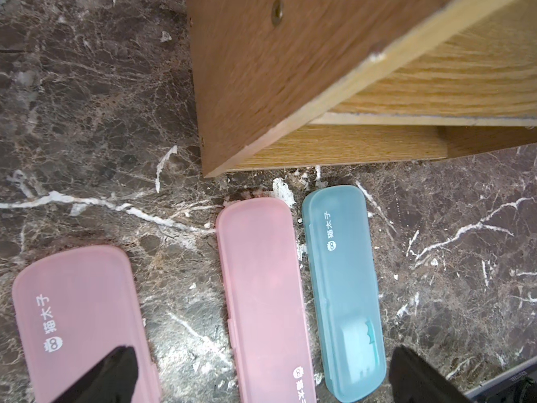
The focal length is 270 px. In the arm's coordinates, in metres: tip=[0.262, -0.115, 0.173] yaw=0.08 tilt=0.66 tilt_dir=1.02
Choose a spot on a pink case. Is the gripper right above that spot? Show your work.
Pink case: pixel (256, 231)
Where the gripper would land: (187, 277)
Gap right in the picture ≈ 0.058 m
Gap up in the picture ≈ 0.038 m
Picture right, in the arm's axes = (cos(yaw), sin(yaw)) = (cos(0.08), sin(0.08)) = (0.997, 0.080)
Picture up, in the arm's axes = (-sin(yaw), cos(yaw)) = (-0.080, 0.997)
Move = gap right · picture right + gap up · picture up = 0.058 · (0.997, 0.080) + 0.038 · (-0.080, 0.997) = (0.055, 0.043) m
Target = tip + move = (0.262, -0.115) + (0.055, 0.043) = (0.317, -0.072) m
Length of the move = √(0.055² + 0.043²) = 0.070 m
Lined up (within 0.02 m)? 0.070 ≥ 0.02, so no
